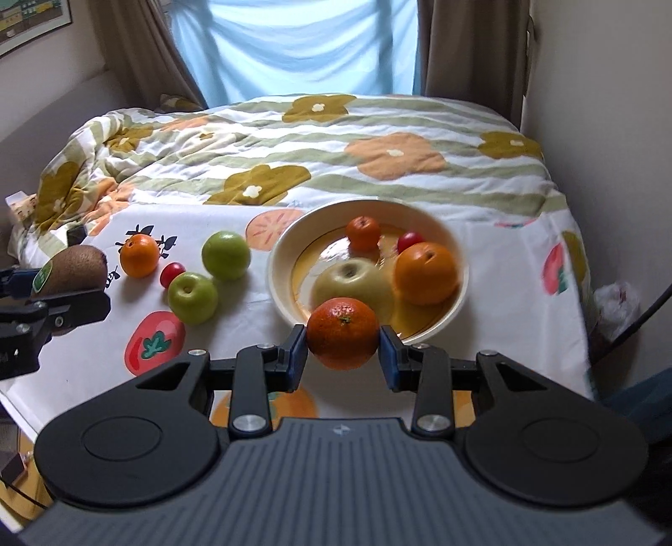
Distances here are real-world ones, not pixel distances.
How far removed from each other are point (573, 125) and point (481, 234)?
33.36 inches

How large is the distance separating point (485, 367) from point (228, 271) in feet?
0.948

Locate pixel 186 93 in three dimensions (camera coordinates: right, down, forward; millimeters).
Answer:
(-883, -944, 1468)

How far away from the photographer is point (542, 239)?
1.071ft

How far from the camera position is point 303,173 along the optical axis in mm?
812

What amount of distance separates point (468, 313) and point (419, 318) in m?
0.055

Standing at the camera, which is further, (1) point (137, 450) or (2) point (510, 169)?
(2) point (510, 169)

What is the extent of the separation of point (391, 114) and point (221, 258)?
94.8 cm

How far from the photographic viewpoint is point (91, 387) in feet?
0.801

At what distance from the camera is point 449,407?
62 millimetres

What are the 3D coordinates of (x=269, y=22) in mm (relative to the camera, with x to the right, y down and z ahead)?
(-360, -1195, 1226)

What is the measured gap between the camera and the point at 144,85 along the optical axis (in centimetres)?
137.1

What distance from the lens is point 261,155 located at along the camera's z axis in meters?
0.939

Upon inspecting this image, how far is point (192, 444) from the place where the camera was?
0.046 metres

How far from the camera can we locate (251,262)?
0.359 metres

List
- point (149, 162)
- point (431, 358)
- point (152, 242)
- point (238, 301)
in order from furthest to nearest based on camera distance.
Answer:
point (149, 162)
point (152, 242)
point (238, 301)
point (431, 358)

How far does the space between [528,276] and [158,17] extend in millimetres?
1902

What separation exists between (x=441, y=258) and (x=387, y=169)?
0.586 m

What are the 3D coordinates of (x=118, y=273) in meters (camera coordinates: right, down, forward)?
(-0.315, 0.023, 0.364)

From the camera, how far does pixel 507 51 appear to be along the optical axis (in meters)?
1.018

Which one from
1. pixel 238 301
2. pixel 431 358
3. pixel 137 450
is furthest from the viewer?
pixel 238 301

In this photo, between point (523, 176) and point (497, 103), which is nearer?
point (523, 176)

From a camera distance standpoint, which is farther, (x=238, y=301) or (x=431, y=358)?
(x=238, y=301)
